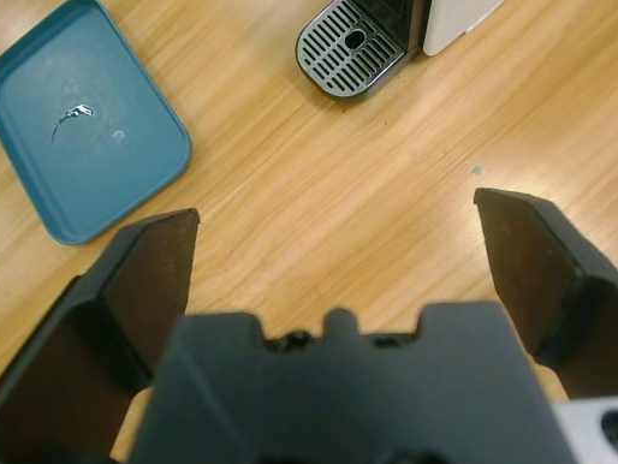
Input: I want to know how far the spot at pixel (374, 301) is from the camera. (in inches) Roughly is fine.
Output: Estimated at 12 in.
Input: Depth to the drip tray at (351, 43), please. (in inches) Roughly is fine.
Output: Maybe 13 in.
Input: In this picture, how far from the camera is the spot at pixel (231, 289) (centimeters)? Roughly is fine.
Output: Roughly 34 cm.
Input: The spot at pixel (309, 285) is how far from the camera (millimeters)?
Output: I'd estimate 329 mm.
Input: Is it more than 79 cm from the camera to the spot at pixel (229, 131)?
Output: Nope.
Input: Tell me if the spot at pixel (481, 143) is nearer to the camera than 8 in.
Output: Nope.
